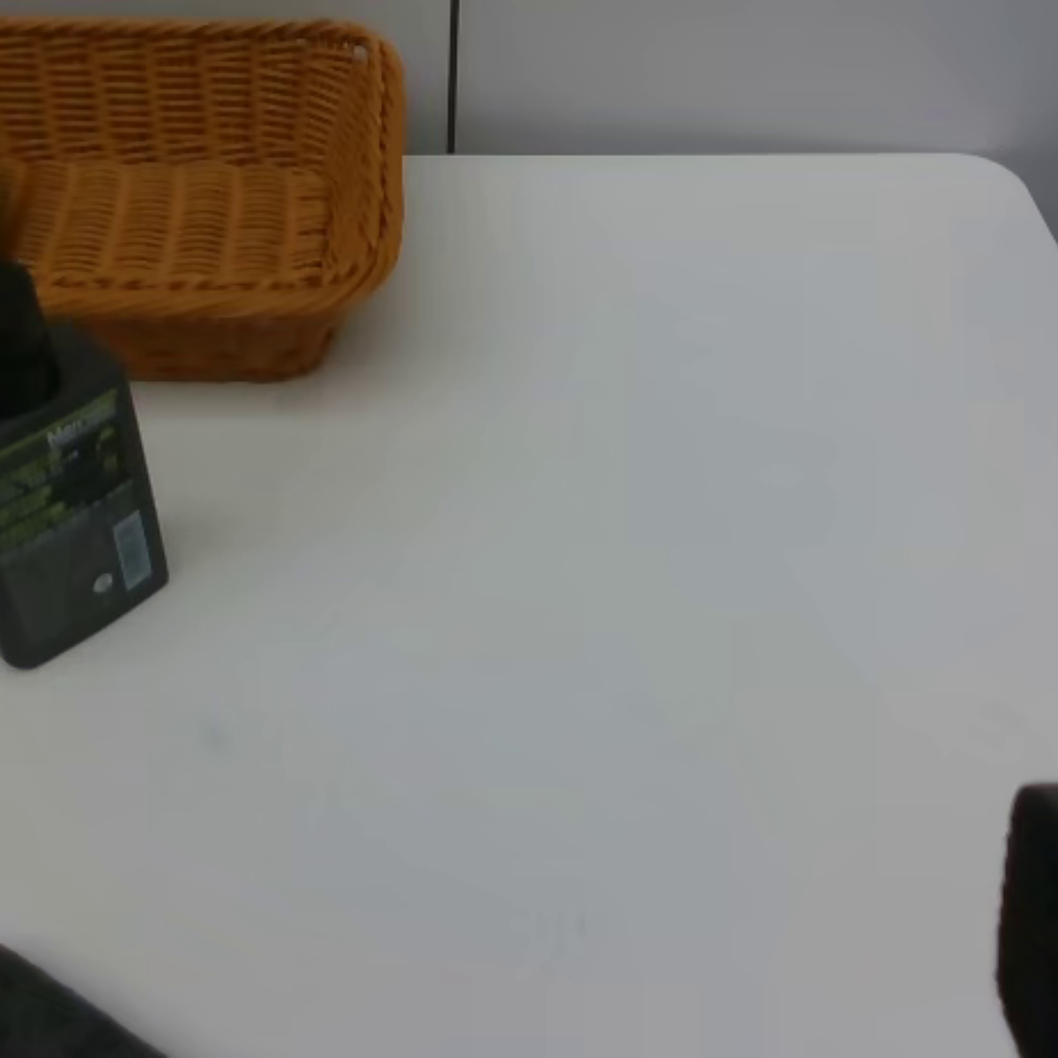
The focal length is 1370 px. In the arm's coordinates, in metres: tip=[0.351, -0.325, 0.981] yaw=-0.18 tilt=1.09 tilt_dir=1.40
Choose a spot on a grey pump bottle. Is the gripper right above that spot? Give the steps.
Grey pump bottle: pixel (30, 497)
Going straight down, the gripper lands: below the image
Error right in the image ≈ -0.124 m
Error up in the image ≈ 0.214 m
Image right, in the arm's axes = (cos(yaw), sin(yaw)) = (cos(-0.18), sin(-0.18)) = (0.984, -0.179)
Image up, in the arm's axes = (-sin(yaw), cos(yaw)) = (0.179, 0.984)
Move = error right · image right + error up · image up = -0.124 · (0.984, -0.179) + 0.214 · (0.179, 0.984) = (-0.084, 0.233) m
Goal = tip + move = (0.351, -0.325) + (-0.084, 0.233) = (0.267, -0.092) m
Distance to move = √((-0.084)² + 0.233²) = 0.248 m
Lined up (within 0.02 m)? 0.248 ≥ 0.02, so no
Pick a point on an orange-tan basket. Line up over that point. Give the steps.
Orange-tan basket: pixel (211, 327)
Going straight down, the gripper lands: below the image
Error right in the image ≈ -0.089 m
Error up in the image ≈ 0.331 m
Image right, in the arm's axes = (cos(yaw), sin(yaw)) = (cos(-0.18), sin(-0.18)) = (0.984, -0.179)
Image up, in the arm's axes = (-sin(yaw), cos(yaw)) = (0.179, 0.984)
Move = error right · image right + error up · image up = -0.089 · (0.984, -0.179) + 0.331 · (0.179, 0.984) = (-0.028, 0.342) m
Goal = tip + move = (0.351, -0.325) + (-0.028, 0.342) = (0.323, 0.017) m
Distance to move = √((-0.028)² + 0.342²) = 0.343 m
Lined up to begin with (within 0.02 m)? 0.343 ≥ 0.02, so no
